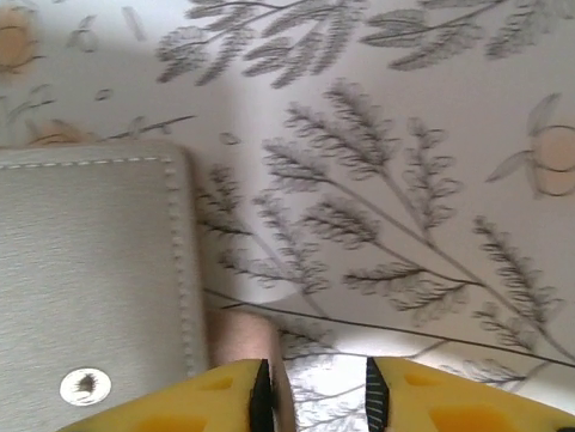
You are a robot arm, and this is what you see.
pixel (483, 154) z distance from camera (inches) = 3.5
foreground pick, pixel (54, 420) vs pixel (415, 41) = pixel (415, 41)
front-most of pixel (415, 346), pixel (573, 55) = pixel (573, 55)
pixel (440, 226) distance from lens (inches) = 3.7
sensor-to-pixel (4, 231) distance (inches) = 3.9
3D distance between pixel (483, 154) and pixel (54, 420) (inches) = 4.3
